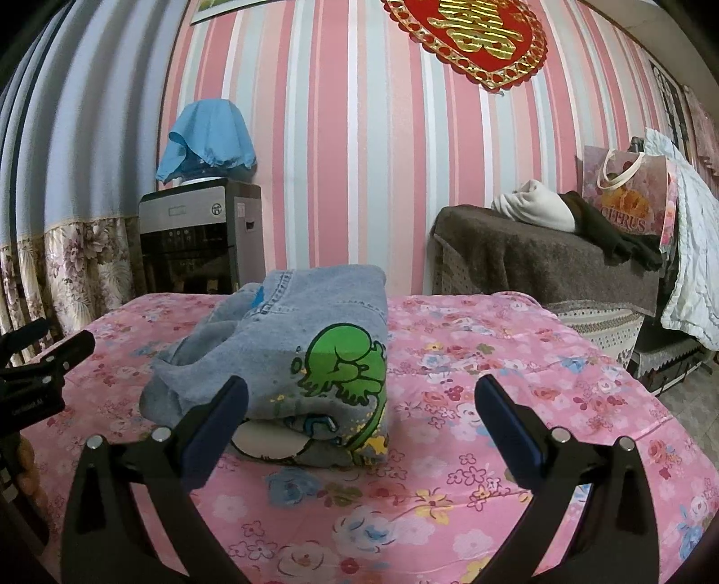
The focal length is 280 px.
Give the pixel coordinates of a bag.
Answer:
[625,198]

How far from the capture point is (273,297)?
32.0 centimetres

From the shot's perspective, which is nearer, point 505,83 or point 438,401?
point 438,401

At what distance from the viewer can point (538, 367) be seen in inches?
11.48

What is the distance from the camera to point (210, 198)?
658mm

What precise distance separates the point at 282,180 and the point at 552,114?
4.061ft

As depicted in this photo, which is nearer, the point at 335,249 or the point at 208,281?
the point at 208,281

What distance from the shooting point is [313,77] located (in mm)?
814

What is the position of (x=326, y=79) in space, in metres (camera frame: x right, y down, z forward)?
(-0.129, -0.827, 0.820)

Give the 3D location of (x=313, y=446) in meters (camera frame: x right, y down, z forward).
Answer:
(-0.034, 0.111, 0.179)

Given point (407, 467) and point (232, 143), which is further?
point (232, 143)

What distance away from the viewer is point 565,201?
0.661m

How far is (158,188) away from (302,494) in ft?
4.278

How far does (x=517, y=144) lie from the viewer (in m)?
0.885

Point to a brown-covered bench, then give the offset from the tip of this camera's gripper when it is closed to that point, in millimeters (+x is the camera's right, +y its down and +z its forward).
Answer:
(539,261), offset (408, -114, 402)

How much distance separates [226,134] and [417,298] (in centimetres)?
75.2

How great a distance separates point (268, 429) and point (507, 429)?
174 mm

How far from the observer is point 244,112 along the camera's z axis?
0.854 metres

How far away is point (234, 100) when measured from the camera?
32.83 inches
